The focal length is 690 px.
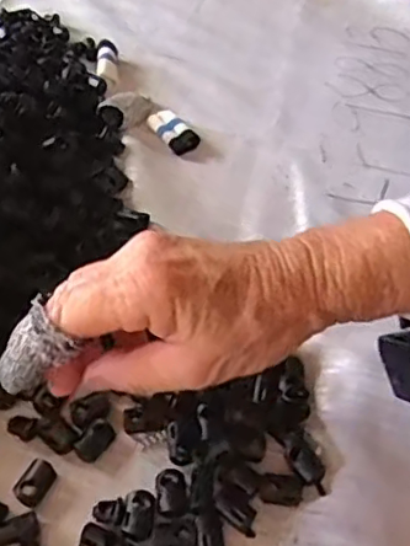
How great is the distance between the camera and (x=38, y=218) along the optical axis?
0.401 meters

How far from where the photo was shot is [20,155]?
412 mm

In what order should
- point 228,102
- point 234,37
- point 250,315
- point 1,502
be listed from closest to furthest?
point 250,315 → point 1,502 → point 228,102 → point 234,37

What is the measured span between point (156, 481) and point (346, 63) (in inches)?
14.53

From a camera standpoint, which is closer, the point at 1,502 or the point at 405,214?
the point at 405,214

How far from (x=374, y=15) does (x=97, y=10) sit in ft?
0.803

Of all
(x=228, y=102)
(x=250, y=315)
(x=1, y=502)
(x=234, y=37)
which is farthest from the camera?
(x=234, y=37)

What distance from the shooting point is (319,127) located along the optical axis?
19.62 inches

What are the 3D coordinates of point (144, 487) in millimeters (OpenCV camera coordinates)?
(-29, 101, 340)

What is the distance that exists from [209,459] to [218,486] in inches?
0.54

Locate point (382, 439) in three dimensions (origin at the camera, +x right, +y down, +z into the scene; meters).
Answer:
(0.088, 0.082, 0.352)

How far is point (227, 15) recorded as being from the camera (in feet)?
1.936

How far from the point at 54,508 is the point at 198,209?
7.96 inches

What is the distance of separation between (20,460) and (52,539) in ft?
0.135

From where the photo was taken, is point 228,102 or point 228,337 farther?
point 228,102

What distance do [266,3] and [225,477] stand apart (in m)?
0.432

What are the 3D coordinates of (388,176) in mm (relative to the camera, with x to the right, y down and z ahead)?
(125, -67, 464)

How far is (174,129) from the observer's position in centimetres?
48.6

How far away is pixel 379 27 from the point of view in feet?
1.869

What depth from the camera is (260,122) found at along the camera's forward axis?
1.655ft

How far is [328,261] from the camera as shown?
28.7cm

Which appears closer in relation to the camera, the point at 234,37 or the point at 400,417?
the point at 400,417

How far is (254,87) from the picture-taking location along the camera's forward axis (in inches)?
20.97
